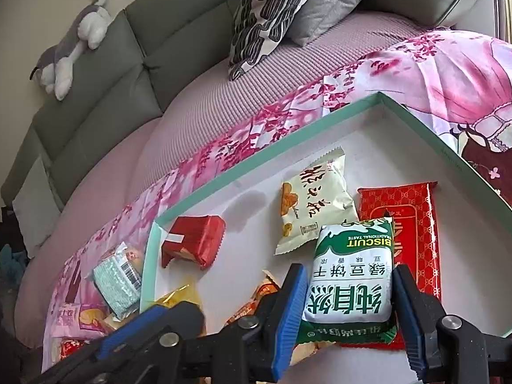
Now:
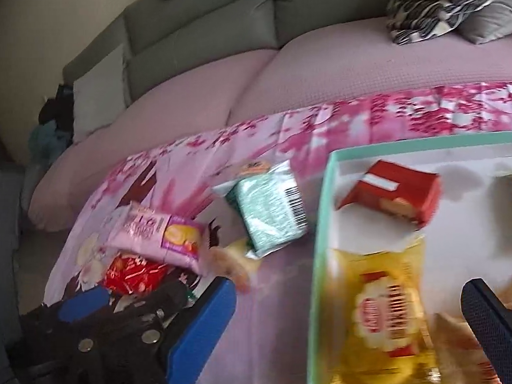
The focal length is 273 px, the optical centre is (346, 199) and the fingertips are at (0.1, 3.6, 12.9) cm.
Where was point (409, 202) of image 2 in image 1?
[188, 249]
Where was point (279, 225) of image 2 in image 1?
[124, 293]
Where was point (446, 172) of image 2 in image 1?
[237, 204]
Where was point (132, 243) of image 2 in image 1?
[64, 331]
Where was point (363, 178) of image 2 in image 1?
[166, 238]
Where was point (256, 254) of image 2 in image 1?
[117, 318]
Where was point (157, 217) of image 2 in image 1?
[73, 308]
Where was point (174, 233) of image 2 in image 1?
[84, 316]
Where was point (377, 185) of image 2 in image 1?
[174, 241]
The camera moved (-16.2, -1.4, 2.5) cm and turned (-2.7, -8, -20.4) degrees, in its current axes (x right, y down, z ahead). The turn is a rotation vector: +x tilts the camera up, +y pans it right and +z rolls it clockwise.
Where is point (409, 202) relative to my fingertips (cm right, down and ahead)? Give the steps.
In image 1: (188, 249)
Lens distortion: too large to triangulate
Depth ≈ 20.3 cm
Right of the camera = (x - centre x) · depth / focal length = (409 - 346) · 20.3 / 273 = 4.7 cm
Down from the camera = (y - centre y) · depth / focal length = (202 - 199) · 20.3 / 273 = 0.2 cm
From the fingertips = (right, down, depth) - fingertips = (4.7, 0.2, 20.3) - (0.1, 3.6, 12.9) = (4.6, -3.4, 7.4) cm
Is that point where the fingertips would close? no
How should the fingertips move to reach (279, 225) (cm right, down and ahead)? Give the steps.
In image 1: (124, 293)
Lens distortion: too large to triangulate
Depth ≈ 20.5 cm
Right of the camera ≈ -5.2 cm
Down from the camera ≈ 2.0 cm
From the fingertips = (right, down, depth) - fingertips = (-5.2, 2.0, 20.5) - (0.1, 3.6, 12.9) = (-5.3, -1.6, 7.6) cm
Is that point where the fingertips would close? no
